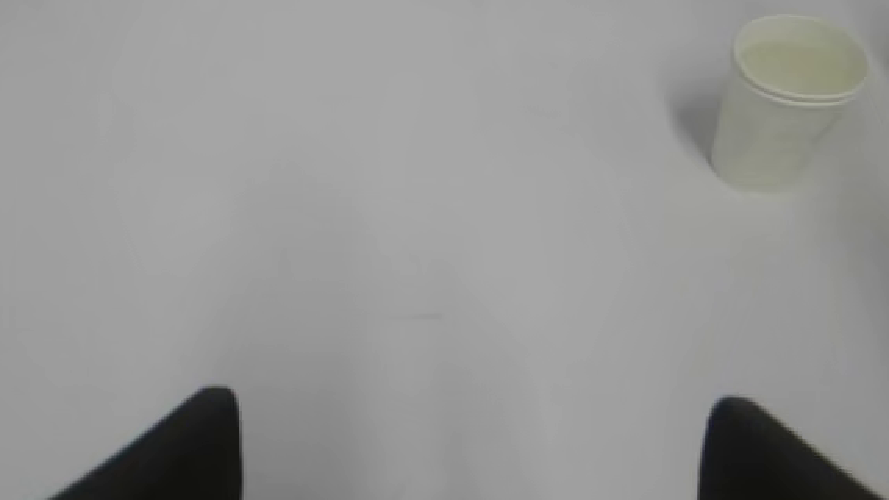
From the lens, the cup at [799, 67] is about forty-one centimetres away.
The estimated width of the cup at [799, 67] is six centimetres.
The real-world length of the cup at [799, 67] comes to approximately ten centimetres.
